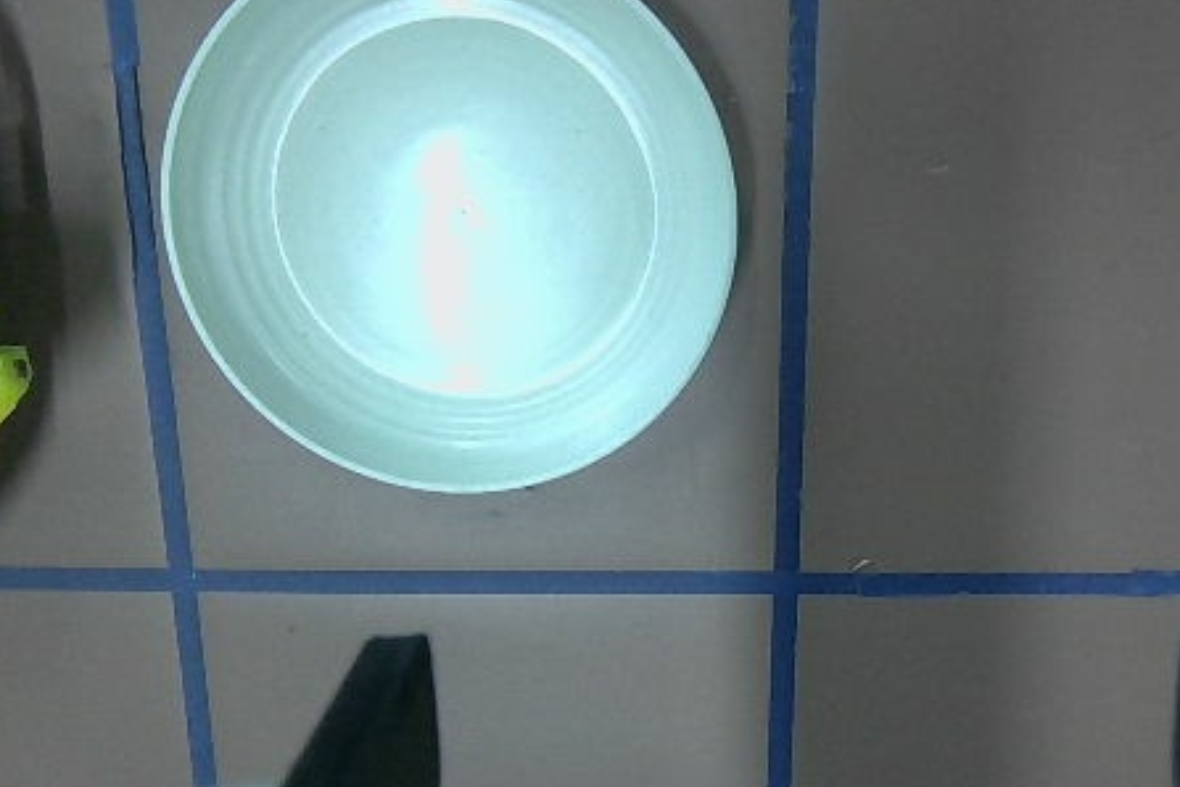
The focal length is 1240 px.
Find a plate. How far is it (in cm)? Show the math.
Location: (450, 183)
Opposite edges: (162, 204), (735, 204)
Size in the image = 735 - 162 = 573 px
True size ≈ 19.7 cm
Distance = focal length · true size / size in the image = 1240 · 19.7 / 573 = 42.6 cm
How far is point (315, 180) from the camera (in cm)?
43.9
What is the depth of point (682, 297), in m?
0.444
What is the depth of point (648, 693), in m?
0.506
